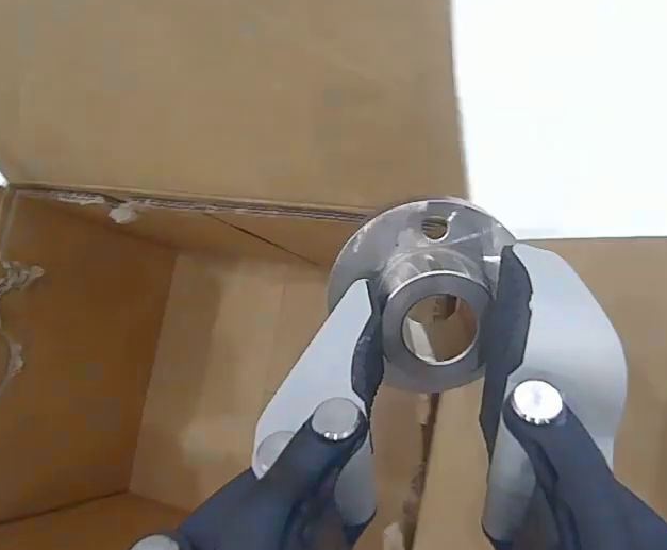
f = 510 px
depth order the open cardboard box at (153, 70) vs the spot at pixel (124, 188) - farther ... spot at pixel (124, 188)
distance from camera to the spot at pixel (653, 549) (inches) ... 2.5
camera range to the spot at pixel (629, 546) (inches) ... 2.4
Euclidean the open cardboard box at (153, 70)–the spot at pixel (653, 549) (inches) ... 9.7
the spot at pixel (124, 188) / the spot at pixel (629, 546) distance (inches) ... 12.2
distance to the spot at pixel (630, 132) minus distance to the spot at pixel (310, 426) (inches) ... 10.1
